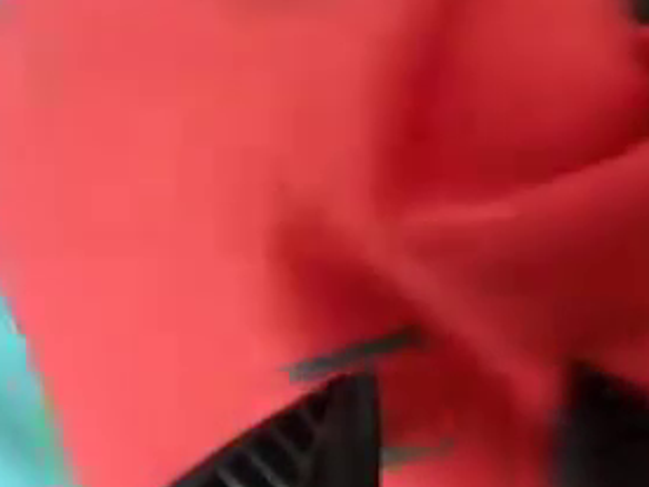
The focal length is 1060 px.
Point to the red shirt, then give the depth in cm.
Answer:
(278,81), 13.7 cm

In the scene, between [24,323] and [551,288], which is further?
[24,323]

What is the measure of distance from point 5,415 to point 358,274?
0.065 meters

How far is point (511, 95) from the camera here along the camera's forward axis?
13.4cm

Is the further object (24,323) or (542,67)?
(24,323)

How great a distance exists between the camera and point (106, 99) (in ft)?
0.497

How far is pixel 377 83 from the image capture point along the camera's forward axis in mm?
131

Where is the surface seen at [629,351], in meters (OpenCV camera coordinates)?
(0.037, 0.013, 0.125)

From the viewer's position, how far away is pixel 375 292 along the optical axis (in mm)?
135

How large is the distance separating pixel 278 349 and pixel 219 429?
0.51 inches

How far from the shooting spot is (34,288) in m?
0.162

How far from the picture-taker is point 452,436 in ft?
0.441

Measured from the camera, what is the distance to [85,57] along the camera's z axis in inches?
6.04

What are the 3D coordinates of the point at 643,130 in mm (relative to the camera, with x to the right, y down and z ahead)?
(41, -15, 133)

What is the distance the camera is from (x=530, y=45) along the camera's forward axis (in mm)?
134

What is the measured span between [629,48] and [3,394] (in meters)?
0.106

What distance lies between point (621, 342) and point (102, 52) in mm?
81
